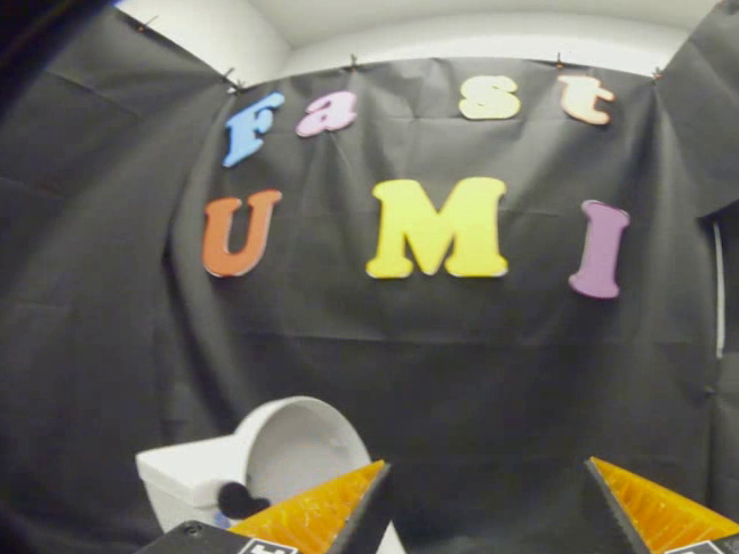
From the viewpoint of this photo, point 679,216 is 76.7 cm away.
From the viewpoint of this photo, point 407,468 is 97.7 cm away.
From the viewpoint of this photo, point 583,290 is 88.6 cm away.
From the viewpoint of this photo, point 689,470 is 59.0 cm away.
From the viewpoint of this photo, point 540,128 is 102.8 cm away.
From the viewpoint of this photo, point 463,217 is 103.3 cm away.
The distance between the lens and point 567,90 is 103.1 cm.
The Euclidean distance from point 567,90 to point 689,470 measures 152.0 cm.
